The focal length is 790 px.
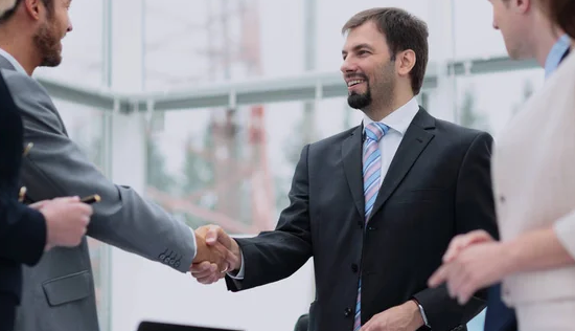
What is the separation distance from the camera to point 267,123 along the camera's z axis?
5.15m

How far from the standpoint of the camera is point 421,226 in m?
2.45

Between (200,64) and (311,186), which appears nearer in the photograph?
(311,186)

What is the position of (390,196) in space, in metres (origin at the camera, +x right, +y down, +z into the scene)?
(0.33, 0.10, 2.50)

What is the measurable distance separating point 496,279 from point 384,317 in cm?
103

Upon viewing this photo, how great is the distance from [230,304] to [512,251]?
3.81m

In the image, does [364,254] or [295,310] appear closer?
[364,254]

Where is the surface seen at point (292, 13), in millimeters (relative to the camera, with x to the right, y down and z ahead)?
(30, -974, 5033)

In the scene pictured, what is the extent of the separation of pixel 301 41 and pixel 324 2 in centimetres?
28

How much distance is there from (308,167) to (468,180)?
0.60 metres

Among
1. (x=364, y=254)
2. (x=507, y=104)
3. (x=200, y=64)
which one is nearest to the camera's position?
(x=364, y=254)

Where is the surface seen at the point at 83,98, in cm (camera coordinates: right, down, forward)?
(-132, -43, 506)

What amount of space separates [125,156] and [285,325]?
5.42 ft

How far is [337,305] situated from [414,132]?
63 cm

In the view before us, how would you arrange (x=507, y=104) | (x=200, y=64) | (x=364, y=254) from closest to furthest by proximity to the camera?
(x=364, y=254)
(x=507, y=104)
(x=200, y=64)

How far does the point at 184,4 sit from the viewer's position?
5379 millimetres

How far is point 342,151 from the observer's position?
2731mm

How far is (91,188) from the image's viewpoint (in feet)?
7.50

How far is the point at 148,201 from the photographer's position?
2.49 meters

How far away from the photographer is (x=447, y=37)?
4441 millimetres

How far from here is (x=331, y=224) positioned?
2.59 meters

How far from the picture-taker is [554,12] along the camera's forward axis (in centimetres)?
145

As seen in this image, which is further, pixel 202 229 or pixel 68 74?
pixel 68 74
